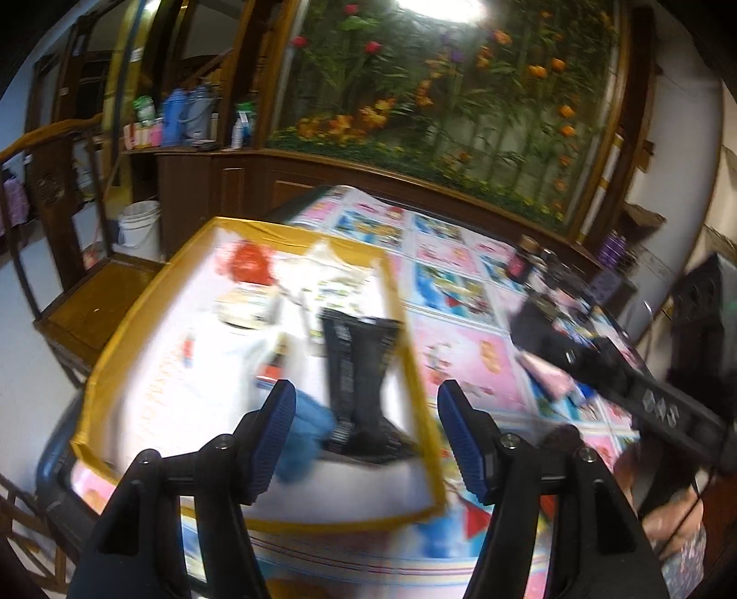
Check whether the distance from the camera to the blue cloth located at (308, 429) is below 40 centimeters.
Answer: Yes
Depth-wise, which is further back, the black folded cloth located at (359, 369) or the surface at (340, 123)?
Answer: The surface at (340, 123), I'd say.
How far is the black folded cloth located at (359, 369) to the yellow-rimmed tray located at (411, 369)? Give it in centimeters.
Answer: Roughly 5.0 centimeters in a straight line.
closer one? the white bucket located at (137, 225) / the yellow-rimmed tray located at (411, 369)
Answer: Going with the yellow-rimmed tray.
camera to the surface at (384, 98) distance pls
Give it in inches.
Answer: Somewhere near 43.0 inches.
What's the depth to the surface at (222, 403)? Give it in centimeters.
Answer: Approximately 15.6 centimeters.
